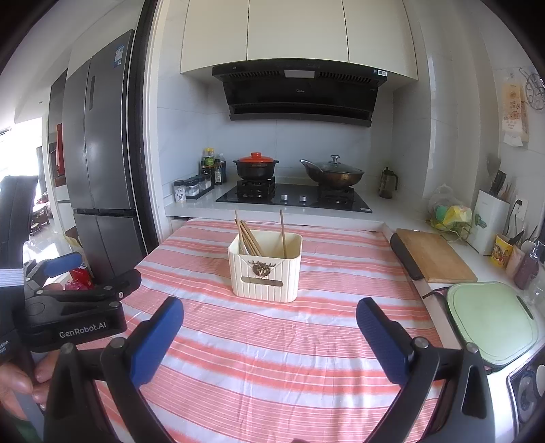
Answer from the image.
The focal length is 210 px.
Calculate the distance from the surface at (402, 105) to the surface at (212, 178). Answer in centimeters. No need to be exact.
129 cm
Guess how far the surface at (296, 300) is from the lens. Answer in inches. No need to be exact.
19 in
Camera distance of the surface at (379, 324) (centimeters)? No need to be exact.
9 cm
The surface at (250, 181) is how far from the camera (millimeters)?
1097 mm
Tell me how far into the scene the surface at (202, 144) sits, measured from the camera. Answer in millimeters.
1252 mm
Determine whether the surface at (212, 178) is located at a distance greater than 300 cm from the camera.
no
